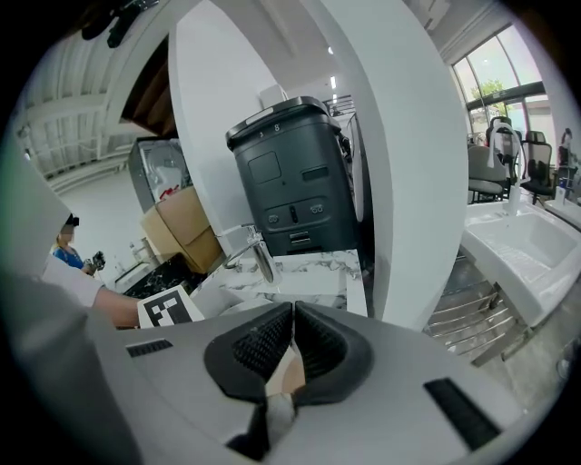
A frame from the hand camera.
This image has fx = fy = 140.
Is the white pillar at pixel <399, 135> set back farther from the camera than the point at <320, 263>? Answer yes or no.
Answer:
no
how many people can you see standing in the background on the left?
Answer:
just one
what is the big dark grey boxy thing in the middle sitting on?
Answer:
it's on a white marble-patterned counter.
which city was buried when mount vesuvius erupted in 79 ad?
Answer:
pompeii was buried by the eruption, along with nearby towns like herculaneum.
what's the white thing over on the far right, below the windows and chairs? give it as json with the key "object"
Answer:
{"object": "sink"}
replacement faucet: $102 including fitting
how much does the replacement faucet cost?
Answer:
$102
